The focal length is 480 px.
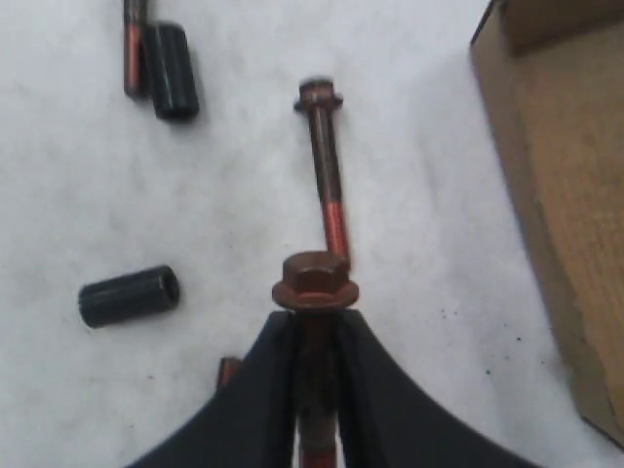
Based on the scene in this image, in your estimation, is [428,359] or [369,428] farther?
[428,359]

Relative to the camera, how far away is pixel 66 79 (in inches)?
8.37

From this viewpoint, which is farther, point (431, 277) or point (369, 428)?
point (431, 277)

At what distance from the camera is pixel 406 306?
19.4 centimetres

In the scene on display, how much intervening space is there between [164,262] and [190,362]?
0.043m

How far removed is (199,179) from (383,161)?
79 millimetres

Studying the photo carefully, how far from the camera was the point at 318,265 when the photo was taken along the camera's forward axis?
0.336ft

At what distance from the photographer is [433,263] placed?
195 mm

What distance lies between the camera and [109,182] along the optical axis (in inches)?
8.20

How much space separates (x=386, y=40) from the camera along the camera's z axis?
20.1 centimetres

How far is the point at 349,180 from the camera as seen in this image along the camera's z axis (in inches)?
7.85

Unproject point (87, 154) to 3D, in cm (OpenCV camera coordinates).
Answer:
(-9.9, -2.5, 21.0)

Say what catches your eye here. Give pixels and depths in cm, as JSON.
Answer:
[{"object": "tabletop", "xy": [196, 196], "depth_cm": 20.5}, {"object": "short black cylindrical sleeves", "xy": [128, 295], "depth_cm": 18.9}, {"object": "bolt", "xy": [316, 284], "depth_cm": 10.2}, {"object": "rust-red hex-head metal bolts", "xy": [328, 166], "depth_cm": 19.1}]

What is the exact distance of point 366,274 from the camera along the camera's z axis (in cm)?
19.6

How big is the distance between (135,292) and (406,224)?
0.112 m

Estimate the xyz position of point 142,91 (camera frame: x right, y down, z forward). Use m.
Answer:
(-0.074, -0.053, 0.209)

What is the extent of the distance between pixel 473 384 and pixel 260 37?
168 millimetres

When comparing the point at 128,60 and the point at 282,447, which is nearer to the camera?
the point at 282,447
